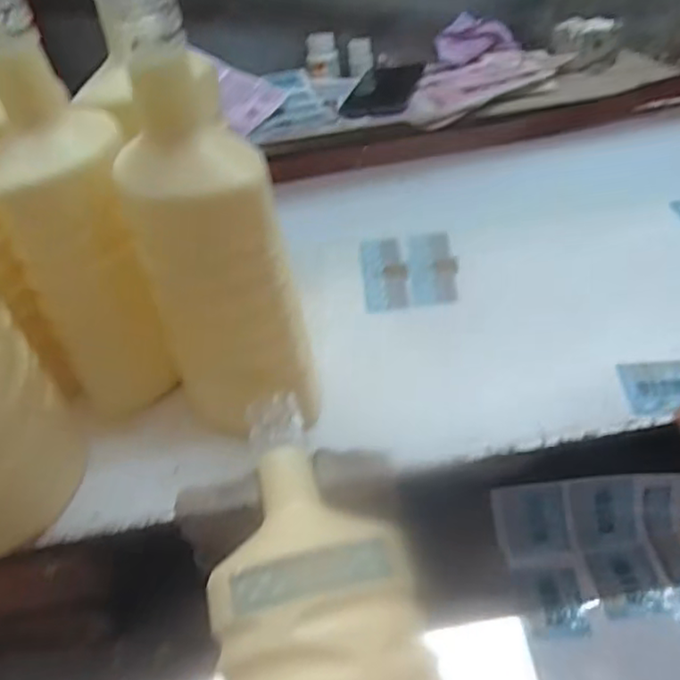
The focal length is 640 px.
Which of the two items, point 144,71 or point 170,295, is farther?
point 170,295

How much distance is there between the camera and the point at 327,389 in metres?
0.437

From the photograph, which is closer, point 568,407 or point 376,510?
point 376,510

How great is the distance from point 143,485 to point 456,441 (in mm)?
193

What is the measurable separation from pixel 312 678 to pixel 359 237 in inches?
14.54

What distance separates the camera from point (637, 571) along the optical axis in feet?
1.456

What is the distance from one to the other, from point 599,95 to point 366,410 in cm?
48.9

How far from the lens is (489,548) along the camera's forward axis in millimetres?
447

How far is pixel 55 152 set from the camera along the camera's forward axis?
346 mm

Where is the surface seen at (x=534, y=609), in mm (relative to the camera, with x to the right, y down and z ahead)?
(130, 181, 430)

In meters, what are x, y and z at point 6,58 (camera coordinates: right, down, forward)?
(-0.171, -0.144, 0.327)

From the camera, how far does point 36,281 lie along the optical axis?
384 millimetres

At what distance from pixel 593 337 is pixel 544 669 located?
0.217 meters

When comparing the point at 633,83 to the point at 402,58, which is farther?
the point at 402,58

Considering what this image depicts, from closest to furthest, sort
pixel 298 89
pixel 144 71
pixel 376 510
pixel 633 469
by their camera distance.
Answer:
pixel 144 71 → pixel 376 510 → pixel 633 469 → pixel 298 89

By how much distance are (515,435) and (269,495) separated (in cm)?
15.1

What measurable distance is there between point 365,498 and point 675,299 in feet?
0.905

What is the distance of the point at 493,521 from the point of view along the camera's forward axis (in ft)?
1.480

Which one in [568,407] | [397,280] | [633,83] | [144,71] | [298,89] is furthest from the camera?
[298,89]

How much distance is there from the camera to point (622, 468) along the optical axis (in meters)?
0.457

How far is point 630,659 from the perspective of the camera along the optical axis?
40.8cm

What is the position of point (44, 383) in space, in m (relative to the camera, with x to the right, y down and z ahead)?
(-0.172, 0.025, 0.372)

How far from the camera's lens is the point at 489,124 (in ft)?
2.203
